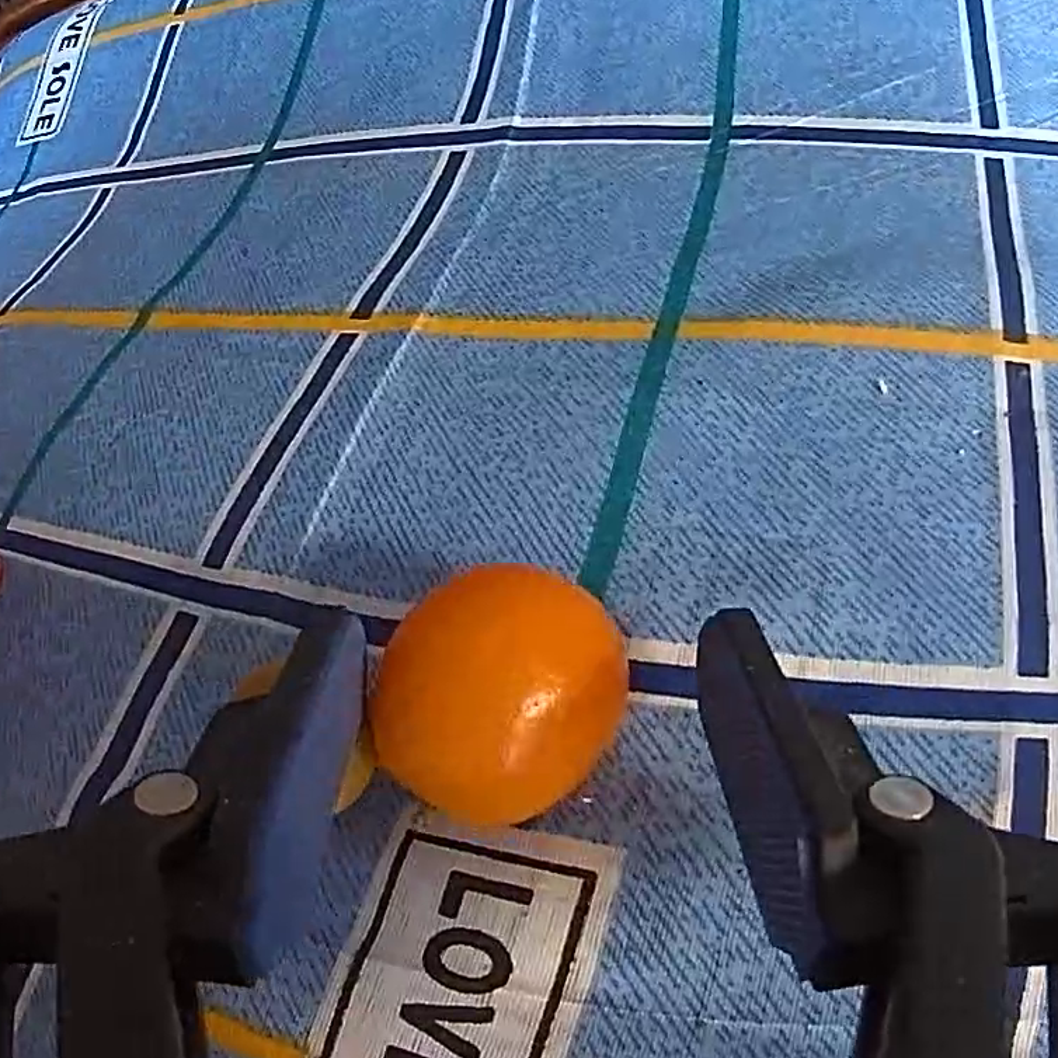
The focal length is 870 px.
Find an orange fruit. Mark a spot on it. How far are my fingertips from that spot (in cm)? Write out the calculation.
Where the fingertips would meet: at (532, 644), depth ≈ 12.9 cm
Orange fruit: at (503, 684), depth ≈ 10.7 cm
Forward = object depth − fingertip depth = 10.7 − 12.9 = -2.2 cm
Right of the fingertips ≈ -0.4 cm
Down from the fingertips ≈ -0.1 cm
Straight-line distance = √(forward² + right² + down²) = √((-2.2)² + (-0.4)² + (-0.1)²) = 2.2 cm
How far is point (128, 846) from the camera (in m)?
0.066
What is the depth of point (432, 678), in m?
0.111
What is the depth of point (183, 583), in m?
0.167
